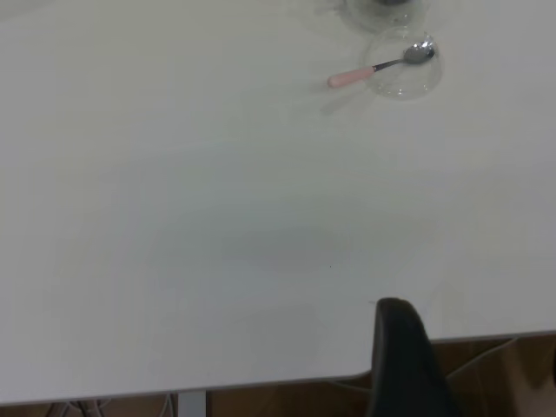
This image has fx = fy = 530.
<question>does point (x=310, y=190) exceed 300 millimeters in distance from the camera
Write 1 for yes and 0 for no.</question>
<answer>1</answer>
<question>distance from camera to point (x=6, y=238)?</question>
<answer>Approx. 497 millimeters.</answer>
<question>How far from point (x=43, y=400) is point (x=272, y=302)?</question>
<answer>Approx. 202 millimeters.</answer>
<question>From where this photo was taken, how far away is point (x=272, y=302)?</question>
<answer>Approx. 466 millimeters.</answer>
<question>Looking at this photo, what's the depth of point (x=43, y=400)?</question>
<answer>Approx. 436 millimeters.</answer>
